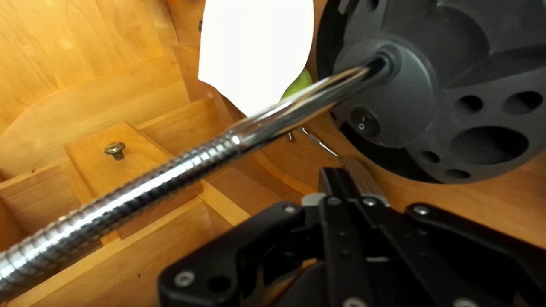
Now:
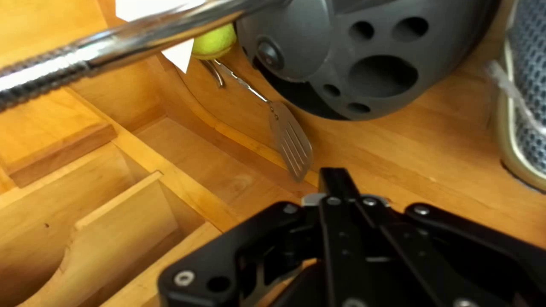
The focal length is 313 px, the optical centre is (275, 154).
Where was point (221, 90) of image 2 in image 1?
[289, 143]
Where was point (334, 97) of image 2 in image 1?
[432, 163]
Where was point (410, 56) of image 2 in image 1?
[521, 127]
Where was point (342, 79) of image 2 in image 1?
[443, 147]
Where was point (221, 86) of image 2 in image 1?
[290, 140]
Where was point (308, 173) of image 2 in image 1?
hidden
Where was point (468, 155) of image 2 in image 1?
out of view
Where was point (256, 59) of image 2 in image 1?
[347, 124]
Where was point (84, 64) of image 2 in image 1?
[237, 149]
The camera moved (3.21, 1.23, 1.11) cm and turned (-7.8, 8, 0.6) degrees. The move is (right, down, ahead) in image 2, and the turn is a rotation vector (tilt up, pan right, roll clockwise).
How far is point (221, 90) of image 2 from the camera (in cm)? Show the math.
Match in image 1: (289, 143)
Lens distortion: small
Without the rotation = (289, 143) rotated by (7.8, -8, -0.6) degrees = (245, 100)
Shift in x = 245 - 221 = 24 px
Pixels from centre = 245 - 275 = -30 px
Depth = (focal length · move right - pixels from centre · move ahead) / shift = (313 · 3.21 - (-30) · 1.11) / 24 = (1004.73 - (-33.3)) / 24 = 1038.03 / 24 = 43.3 cm
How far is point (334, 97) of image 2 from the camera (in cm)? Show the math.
Match in image 1: (432, 163)
Lens distortion: small
Without the rotation = (432, 163) rotated by (7.8, -8, -0.6) degrees = (381, 120)
Shift in x = 381 - 334 = 47 px
Pixels from centre = 381 - 275 = 106 px
Depth = (focal length · move right - pixels from centre · move ahead) / shift = (313 · 3.21 - 106 · 1.11) / 47 = (1004.73 - 117.66) / 47 = 887.07 / 47 = 18.9 cm
